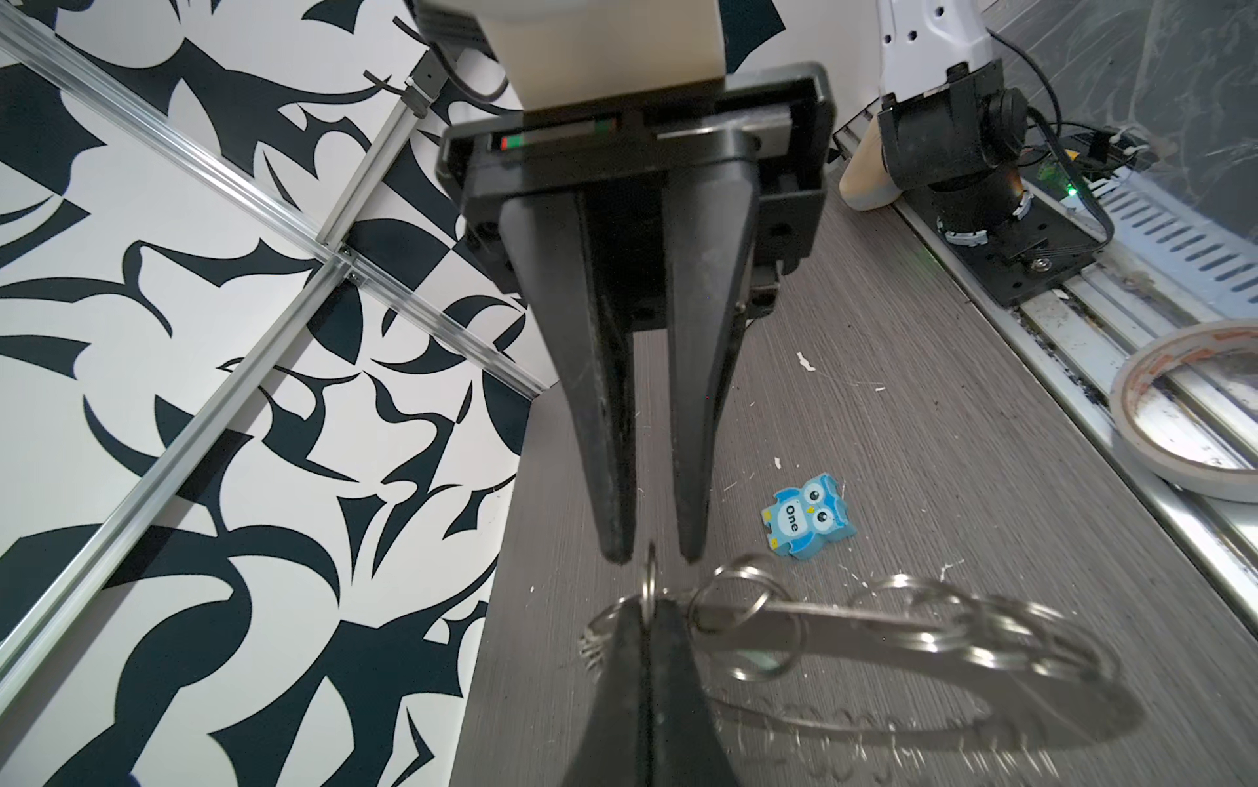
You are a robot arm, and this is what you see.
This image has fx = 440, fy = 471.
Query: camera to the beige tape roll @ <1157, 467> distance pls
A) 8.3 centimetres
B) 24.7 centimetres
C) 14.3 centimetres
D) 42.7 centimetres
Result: B) 24.7 centimetres
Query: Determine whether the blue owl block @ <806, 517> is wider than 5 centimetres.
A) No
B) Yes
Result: B) Yes
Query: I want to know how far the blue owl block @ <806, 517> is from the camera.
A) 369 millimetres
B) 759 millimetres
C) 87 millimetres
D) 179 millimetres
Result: A) 369 millimetres
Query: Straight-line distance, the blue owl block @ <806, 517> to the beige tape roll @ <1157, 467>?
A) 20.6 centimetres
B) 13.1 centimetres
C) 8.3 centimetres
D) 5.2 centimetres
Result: A) 20.6 centimetres
